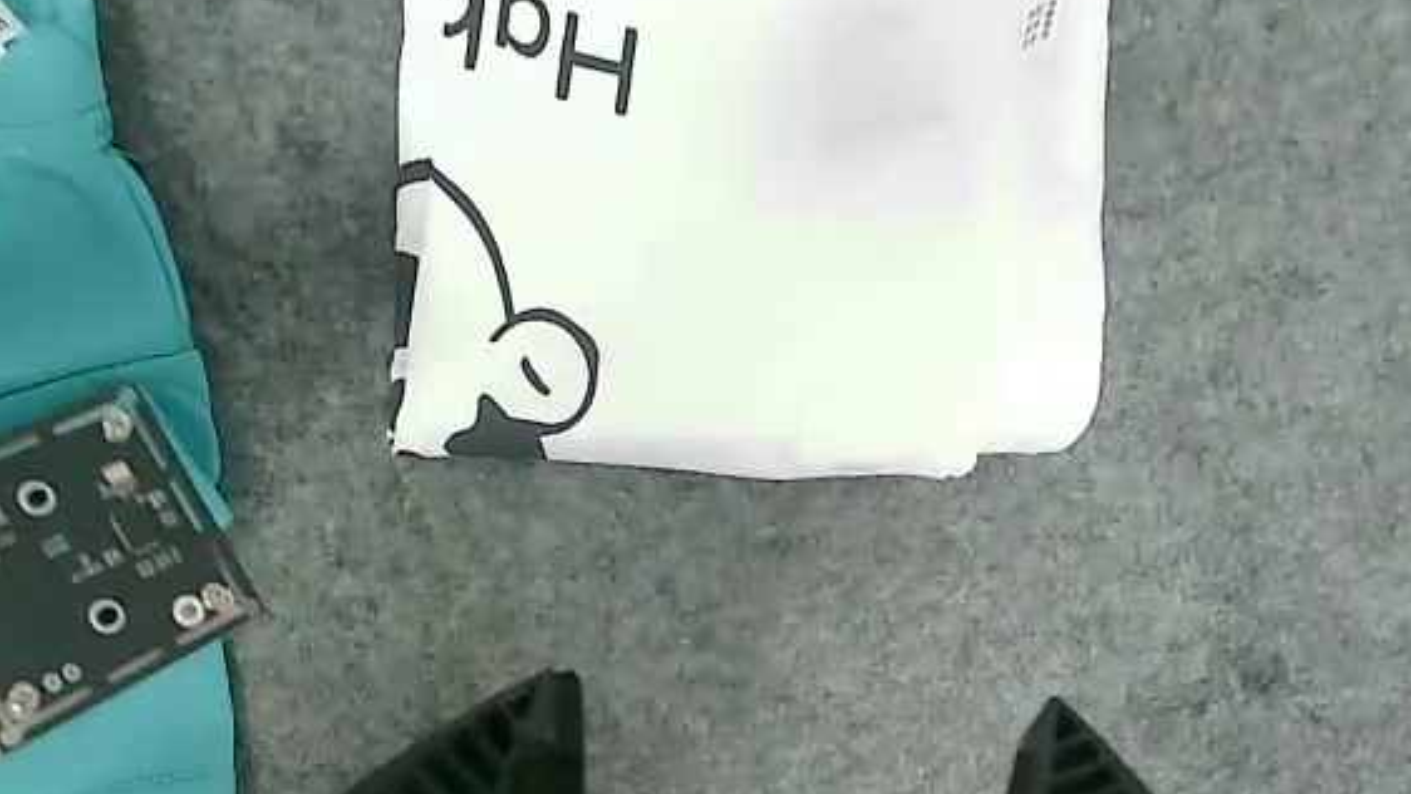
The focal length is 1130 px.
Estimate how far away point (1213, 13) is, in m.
0.28
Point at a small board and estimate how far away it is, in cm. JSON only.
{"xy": [56, 561], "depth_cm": 15.2}
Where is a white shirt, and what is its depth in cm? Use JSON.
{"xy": [759, 197], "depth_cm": 25.3}
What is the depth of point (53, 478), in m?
0.15
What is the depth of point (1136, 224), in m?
0.28
